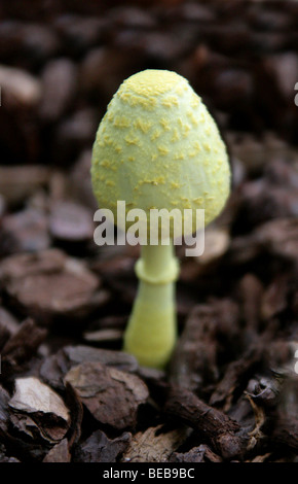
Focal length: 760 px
How wide is the yellow mushroom from the gripper's point of view? 2.6 centimetres
Determine the length of the yellow mushroom. 5.7 centimetres
Not the length, the width: how wide is the mushroom stem? 1.0 centimetres
